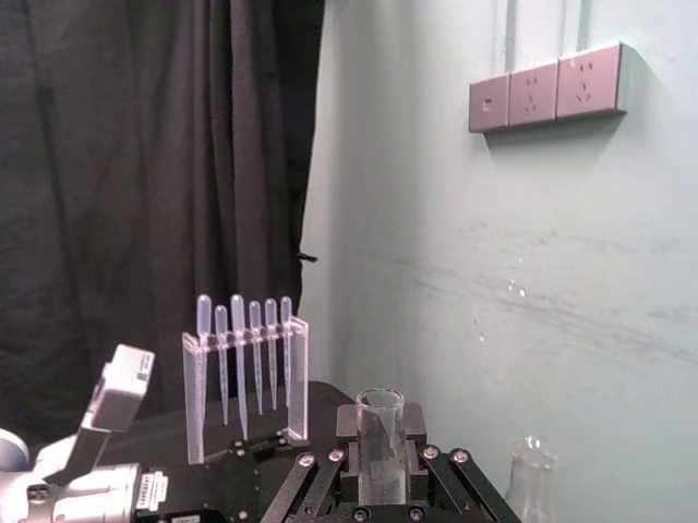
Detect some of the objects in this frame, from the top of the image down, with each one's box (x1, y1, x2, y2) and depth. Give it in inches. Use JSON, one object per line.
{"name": "black curtain", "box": [0, 0, 323, 443], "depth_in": 41.3}
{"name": "pink wall socket", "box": [556, 44, 634, 118], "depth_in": 24.0}
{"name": "pink wall socket", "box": [508, 62, 557, 126], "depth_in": 26.9}
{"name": "pink wall socket", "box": [469, 74, 509, 133], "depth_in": 29.9}
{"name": "plastic dropper pipette", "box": [195, 294, 212, 428], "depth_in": 20.1}
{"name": "plastic dropper pipette", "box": [280, 297, 292, 408], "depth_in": 23.6}
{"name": "plastic dropper pipette", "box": [265, 299, 278, 411], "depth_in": 22.9}
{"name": "plastic dropper pipette", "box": [249, 301, 263, 415], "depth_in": 22.4}
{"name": "plastic dropper pipette", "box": [215, 305, 229, 425], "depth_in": 21.1}

